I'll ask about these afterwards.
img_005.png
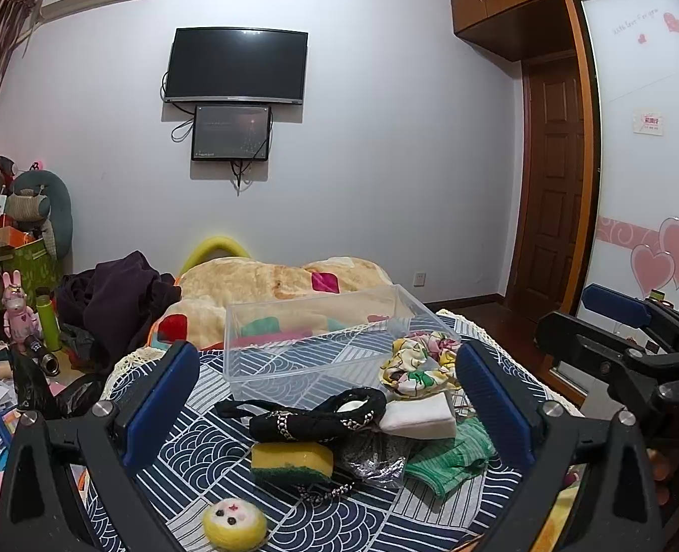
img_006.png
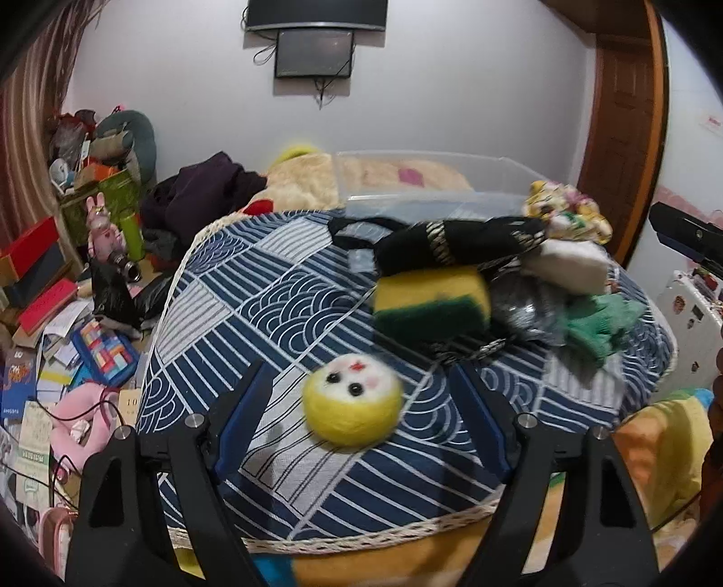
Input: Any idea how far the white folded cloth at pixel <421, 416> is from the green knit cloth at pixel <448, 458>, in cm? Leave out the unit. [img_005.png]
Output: 5.7
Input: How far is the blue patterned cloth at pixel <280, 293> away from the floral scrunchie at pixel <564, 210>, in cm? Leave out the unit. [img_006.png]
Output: 24.3
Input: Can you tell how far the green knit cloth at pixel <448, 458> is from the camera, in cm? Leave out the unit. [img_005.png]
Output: 22.7
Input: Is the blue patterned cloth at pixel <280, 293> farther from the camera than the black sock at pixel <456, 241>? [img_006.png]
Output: yes
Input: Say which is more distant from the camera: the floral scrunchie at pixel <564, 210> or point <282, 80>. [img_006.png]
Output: point <282, 80>
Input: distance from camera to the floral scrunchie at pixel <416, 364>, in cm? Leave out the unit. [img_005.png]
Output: 27.4
